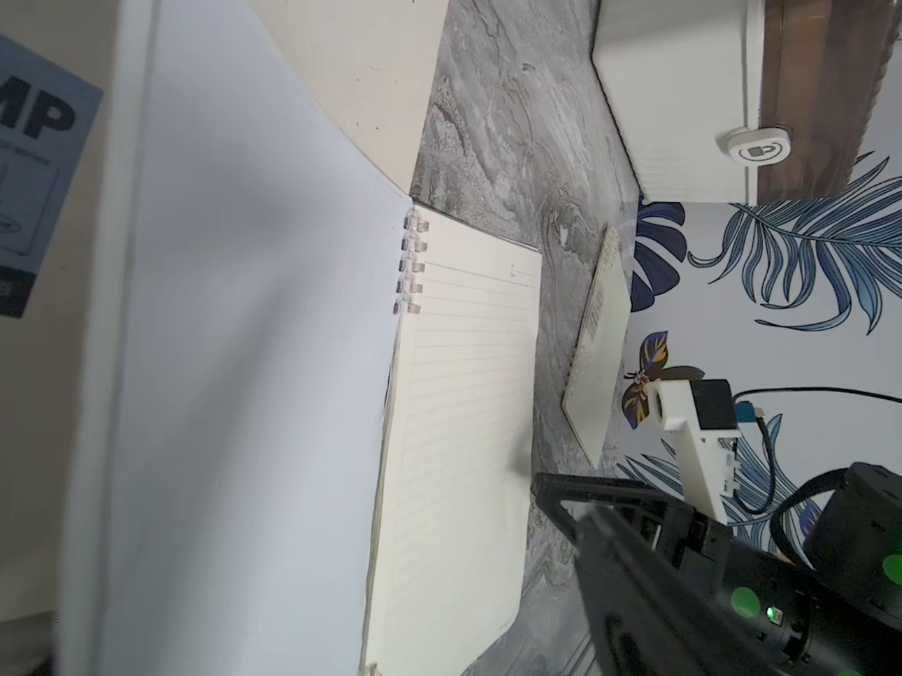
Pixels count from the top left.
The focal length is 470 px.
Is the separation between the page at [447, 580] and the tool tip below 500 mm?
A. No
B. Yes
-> B
